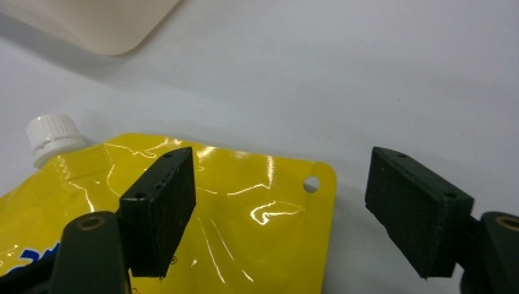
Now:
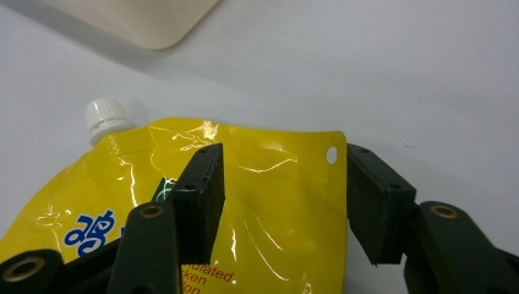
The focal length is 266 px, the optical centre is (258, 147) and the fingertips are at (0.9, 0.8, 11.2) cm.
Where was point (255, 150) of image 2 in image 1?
[223, 168]
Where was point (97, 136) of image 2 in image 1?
[43, 158]
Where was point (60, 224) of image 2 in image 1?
[1, 262]
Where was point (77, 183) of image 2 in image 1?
[21, 212]
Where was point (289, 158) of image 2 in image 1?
[261, 183]
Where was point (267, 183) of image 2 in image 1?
[236, 204]
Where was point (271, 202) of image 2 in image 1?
[240, 226]
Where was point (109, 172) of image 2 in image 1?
[58, 198]
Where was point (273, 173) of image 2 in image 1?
[241, 197]
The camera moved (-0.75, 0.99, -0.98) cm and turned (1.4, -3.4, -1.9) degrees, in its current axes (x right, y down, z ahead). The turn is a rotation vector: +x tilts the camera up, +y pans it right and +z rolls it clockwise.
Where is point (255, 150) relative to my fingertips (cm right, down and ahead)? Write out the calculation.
Match in image 1: (223, 168)
Lens distortion: small
With the camera's turn undone = (223, 168) rotated by (-1.4, 3.4, 1.9) degrees = (238, 173)
Disparity in y = 173 − 150 = 23 px
Pixels from centre = 173 − 147 = 26 px
Depth = (focal length × move down − pixels from centre × move ahead) ÷ disparity = (266 × 0.99 − 26 × (-0.98)) ÷ 23 = (263.34 − (-25.48)) ÷ 23 = 288.82 ÷ 23 = 12.6 cm
Right of the camera = (x − centre x) × depth ÷ focal length = (255 − 258) × 12.6 ÷ 266 = -0.1 cm
Down from the camera = (y − centre y) × depth ÷ focal length = (150 − 147) × 12.6 ÷ 266 = 0.1 cm
Offset = (right, down, depth) − fingertips = (-0.1, 0.1, 12.6) − (0.9, 0.8, 11.2) = (-1.0, -0.7, 1.4) cm
If I closed now, would that point be between the fingertips? maybe
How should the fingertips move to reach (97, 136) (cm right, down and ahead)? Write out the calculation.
Match in image 1: (43, 158)
Lens distortion: small
With the camera's turn undone = (43, 158) rotated by (-1.4, 3.4, 1.9) degrees = (67, 157)
Disparity in x = 67 − 97 = -30 px
Pixels from centre = 67 − 258 = -191 px
Depth = (focal length × move right − pixels from centre × move ahead) ÷ disparity = (266 × (-0.75) − (-191) × (-0.98)) ÷ (-30) = (-199.5 − 187.18) ÷ (-30) = -386.68 ÷ (-30) = 12.9 cm
Right of the camera = (x − centre x) × depth ÷ focal length = (97 − 258) × 12.9 ÷ 266 = -7.8 cm
Down from the camera = (y − centre y) × depth ÷ focal length = (136 − 147) × 12.9 ÷ 266 = -0.5 cm
Offset = (right, down, depth) − fingertips = (-7.8, -0.5, 12.9) − (0.9, 0.8, 11.2) = (-8.7, -1.3, 1.7) cm
If I closed now, would that point be between the fingertips? no
